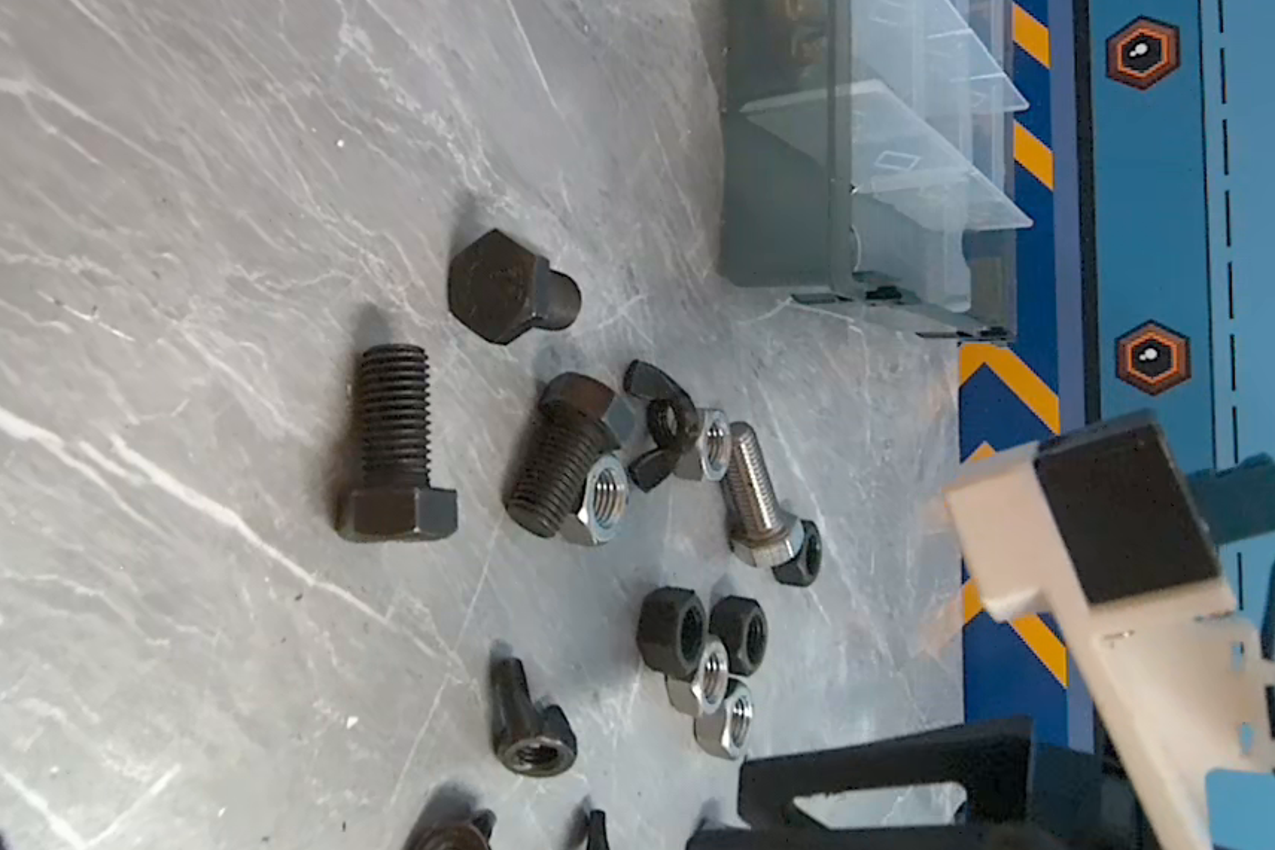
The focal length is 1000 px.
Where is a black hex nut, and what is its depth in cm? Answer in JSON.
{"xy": [511, 296], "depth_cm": 24.6}
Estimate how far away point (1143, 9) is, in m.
0.697
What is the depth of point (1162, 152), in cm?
68.7
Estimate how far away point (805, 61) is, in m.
0.369
